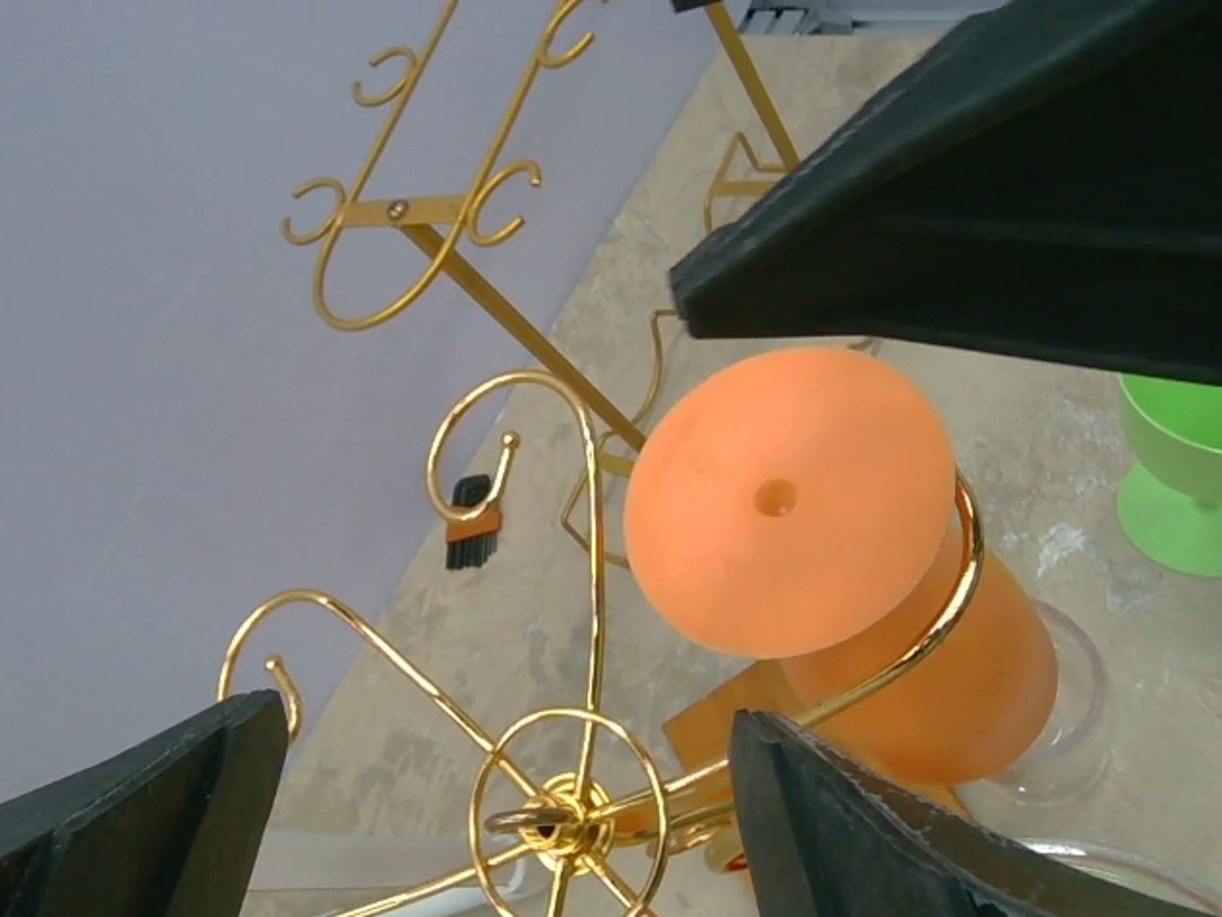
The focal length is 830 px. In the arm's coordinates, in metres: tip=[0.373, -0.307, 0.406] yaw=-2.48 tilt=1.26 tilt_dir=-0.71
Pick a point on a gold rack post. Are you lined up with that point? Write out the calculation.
Gold rack post: pixel (565, 823)
Going straight down, the gripper lands at: (865, 726)
Gap right in the picture ≈ -0.027 m
Gap up in the picture ≈ -0.039 m
Picture right, in the arm's axes = (cos(yaw), sin(yaw)) = (cos(-2.48), sin(-2.48)) = (-0.789, -0.614)
Picture up, in the arm's axes = (-sin(yaw), cos(yaw)) = (0.614, -0.789)
Move = gap right × picture right + gap up × picture up = -0.027 × (-0.789, -0.614) + (-0.039) × (0.614, -0.789) = (-0.003, 0.047) m
New position = tip + move = (0.373, -0.307) + (-0.003, 0.047) = (0.370, -0.260) m
Length of the move = √((-0.003)² + 0.047²) = 0.047 m
Lined up (within 0.02 m)? 0.047 ≥ 0.02, so no
